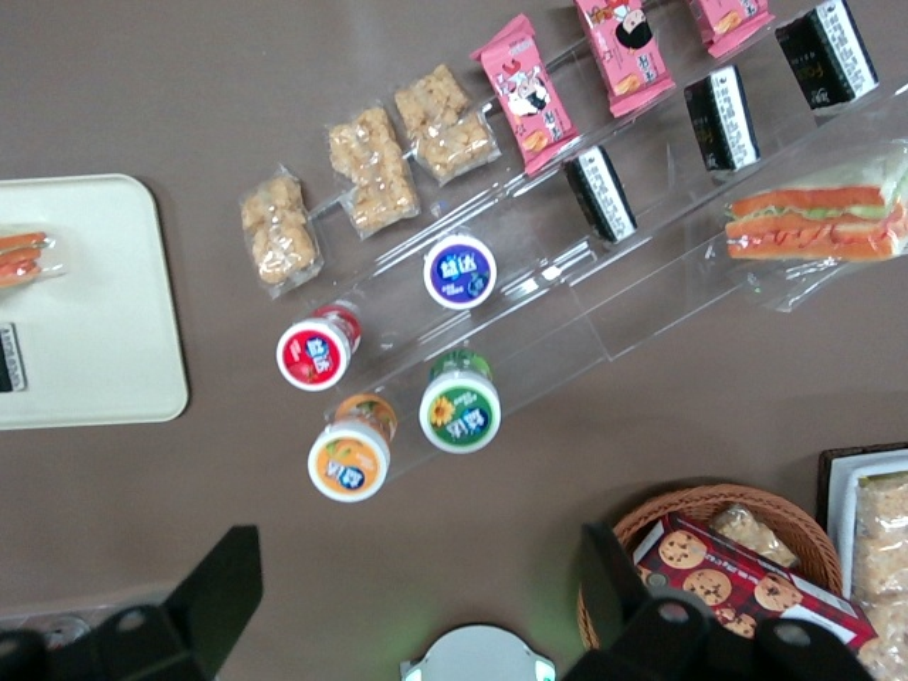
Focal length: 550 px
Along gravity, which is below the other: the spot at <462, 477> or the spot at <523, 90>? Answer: the spot at <462, 477>
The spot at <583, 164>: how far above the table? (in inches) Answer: around 6 inches
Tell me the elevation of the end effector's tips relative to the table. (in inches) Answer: around 17 inches
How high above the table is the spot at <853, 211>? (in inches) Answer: around 9 inches
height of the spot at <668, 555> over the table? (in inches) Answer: around 3 inches
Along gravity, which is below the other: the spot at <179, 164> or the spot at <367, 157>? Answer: the spot at <179, 164>
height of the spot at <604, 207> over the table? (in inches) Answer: around 6 inches
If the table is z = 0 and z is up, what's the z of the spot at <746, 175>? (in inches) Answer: around 6 inches
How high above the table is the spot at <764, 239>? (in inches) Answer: around 7 inches
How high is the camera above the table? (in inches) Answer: around 23 inches
